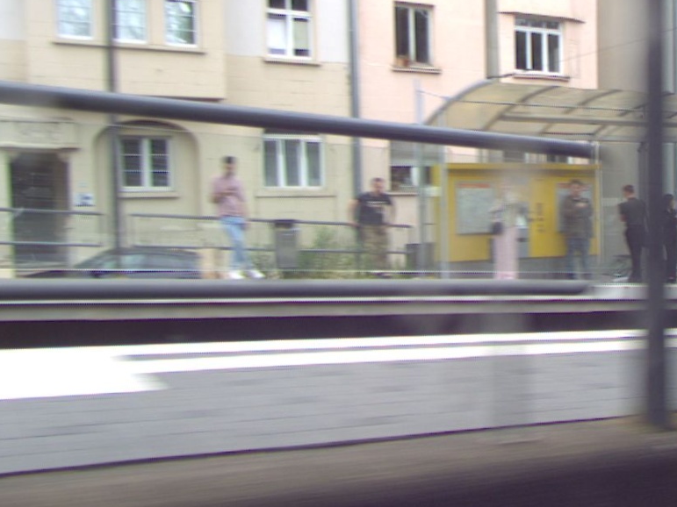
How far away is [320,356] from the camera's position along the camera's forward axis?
3654 mm

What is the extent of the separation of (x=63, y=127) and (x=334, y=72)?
22.7ft

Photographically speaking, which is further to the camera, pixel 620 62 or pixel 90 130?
pixel 90 130

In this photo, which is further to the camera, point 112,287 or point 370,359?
point 112,287

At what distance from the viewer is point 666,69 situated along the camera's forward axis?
267cm

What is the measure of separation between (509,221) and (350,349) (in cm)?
1035

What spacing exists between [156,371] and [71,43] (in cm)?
1873

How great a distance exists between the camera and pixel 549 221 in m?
14.8

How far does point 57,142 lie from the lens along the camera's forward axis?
21208 millimetres

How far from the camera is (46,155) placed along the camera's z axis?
2355 cm

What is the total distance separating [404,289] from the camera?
11.8 meters

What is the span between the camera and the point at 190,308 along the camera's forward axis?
1145 cm

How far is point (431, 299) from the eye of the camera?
39.6ft

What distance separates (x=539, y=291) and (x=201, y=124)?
12.0 metres

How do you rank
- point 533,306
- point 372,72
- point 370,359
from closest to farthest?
point 370,359, point 533,306, point 372,72

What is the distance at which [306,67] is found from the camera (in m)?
23.3

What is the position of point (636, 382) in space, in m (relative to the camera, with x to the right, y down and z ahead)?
(0.95, 0.40, 2.66)

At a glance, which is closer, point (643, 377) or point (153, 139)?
point (643, 377)

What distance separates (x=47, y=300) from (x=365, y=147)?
14644mm

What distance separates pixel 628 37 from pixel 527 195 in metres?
12.2

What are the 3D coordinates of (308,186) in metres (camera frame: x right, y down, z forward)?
(-0.72, -1.72, 23.39)

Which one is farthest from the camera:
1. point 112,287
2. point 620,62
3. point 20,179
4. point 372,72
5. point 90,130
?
point 20,179

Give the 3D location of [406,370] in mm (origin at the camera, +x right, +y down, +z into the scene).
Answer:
(268, 438, 3359)
